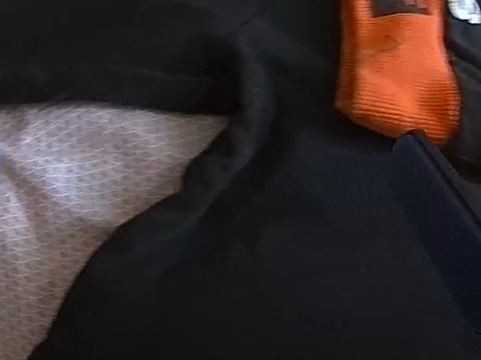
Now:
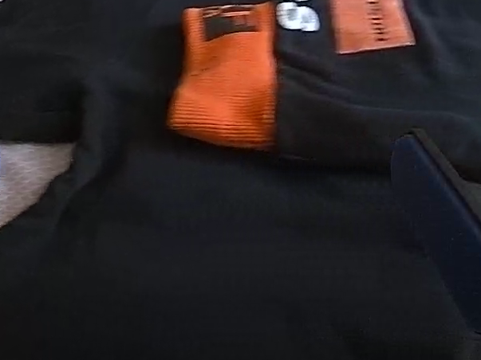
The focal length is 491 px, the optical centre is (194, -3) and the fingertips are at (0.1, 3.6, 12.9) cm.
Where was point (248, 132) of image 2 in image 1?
[432, 127]
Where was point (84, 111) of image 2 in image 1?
[241, 79]
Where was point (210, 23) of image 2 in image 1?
out of view
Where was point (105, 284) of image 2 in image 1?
[269, 298]
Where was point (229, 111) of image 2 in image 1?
[412, 102]
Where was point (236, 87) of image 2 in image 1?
[415, 74]
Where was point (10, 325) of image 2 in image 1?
[143, 345]
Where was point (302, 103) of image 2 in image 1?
out of view
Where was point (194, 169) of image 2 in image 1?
[368, 163]
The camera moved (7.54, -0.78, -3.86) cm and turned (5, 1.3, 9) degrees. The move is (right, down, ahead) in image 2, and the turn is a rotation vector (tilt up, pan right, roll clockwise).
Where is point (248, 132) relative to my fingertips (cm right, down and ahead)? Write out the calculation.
In image 1: (432, 127)
Lens distortion: too large to triangulate
Depth ≈ 21.3 cm
Right of the camera ≈ 2.4 cm
Down from the camera ≈ 6.1 cm
Offset = (right, down, depth) - fingertips = (2.4, 6.1, 21.3) - (0.1, 3.6, 12.9) = (2.3, 2.5, 8.4) cm
Between the fingers? no
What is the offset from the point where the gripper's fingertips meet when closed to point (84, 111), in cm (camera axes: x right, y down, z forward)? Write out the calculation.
In image 1: (241, 79)
Lens distortion: small
With the camera's turn undone = (241, 79) rotated by (-5, -1.3, -9) degrees = (246, 116)
Parallax in x = 246 - 84 = 162 px
Pixels from centre = 246 - 194 = 52 px
Depth = (focal length * move right - pixels from centre * move ahead) / parallax = (491 * 7.54 - 52 * (-3.86)) / 162 = (3702.14 - (-200.72)) / 162 = 3902.86 / 162 = 24.1 cm
Right of the camera ≈ -5.6 cm
Down from the camera ≈ 5.8 cm
Offset = (right, down, depth) - fingertips = (-5.6, 5.8, 24.1) - (0.1, 3.6, 12.9) = (-5.7, 2.2, 11.2) cm
Between the fingers? no
